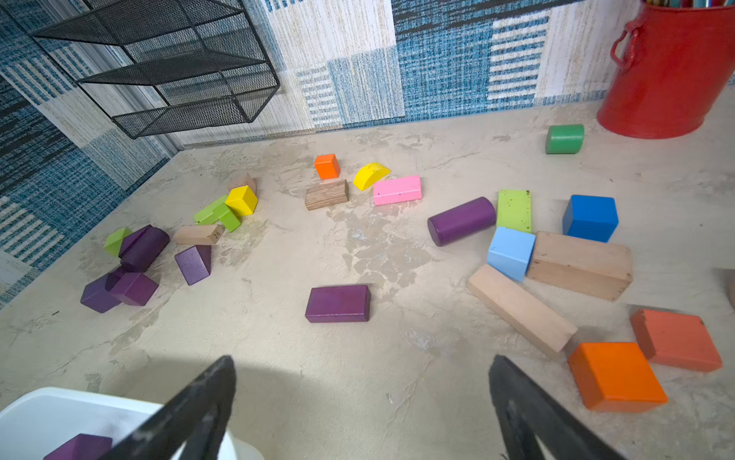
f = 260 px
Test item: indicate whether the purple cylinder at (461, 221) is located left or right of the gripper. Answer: That's right.
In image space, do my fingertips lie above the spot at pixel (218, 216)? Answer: No.
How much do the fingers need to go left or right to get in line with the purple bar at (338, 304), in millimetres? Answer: From here, 25 mm to the left.
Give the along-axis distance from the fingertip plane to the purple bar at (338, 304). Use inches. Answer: I'd say 4.9 in.
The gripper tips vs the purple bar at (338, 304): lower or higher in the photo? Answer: The gripper tips are lower in the photo.
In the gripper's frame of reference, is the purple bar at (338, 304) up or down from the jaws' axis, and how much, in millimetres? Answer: Move the gripper 80 mm down.
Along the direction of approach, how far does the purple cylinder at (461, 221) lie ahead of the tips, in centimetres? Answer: Still 16.8 cm.
